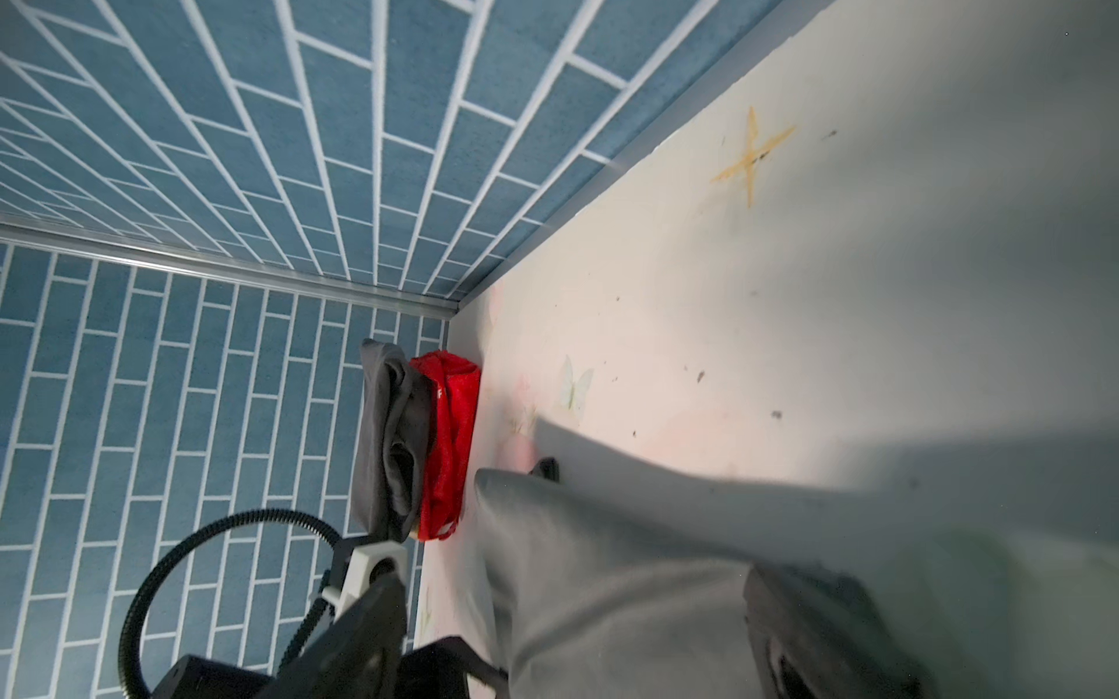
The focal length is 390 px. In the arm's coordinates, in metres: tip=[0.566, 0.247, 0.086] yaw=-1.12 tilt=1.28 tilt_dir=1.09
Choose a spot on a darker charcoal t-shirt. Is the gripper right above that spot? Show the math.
Darker charcoal t-shirt: pixel (387, 437)
Spot straight below the gripper: (734, 580)
Error right in the image ≈ -0.363 m
Error up in the image ≈ 0.113 m
Image right, in the arm's axes = (cos(yaw), sin(yaw)) = (cos(-1.12), sin(-1.12)) = (0.436, -0.900)
Image up, in the arm's axes = (-sin(yaw), cos(yaw)) = (0.900, 0.436)
Move = error right × image right + error up × image up = -0.363 × (0.436, -0.900) + 0.113 × (0.900, 0.436) = (-0.057, 0.376) m
Target = tip + move = (0.566, 0.247) + (-0.057, 0.376) = (0.509, 0.623) m
Distance to move = √((-0.057)² + 0.376²) = 0.380 m
Lined up (within 0.02 m)? 0.380 ≥ 0.02, so no
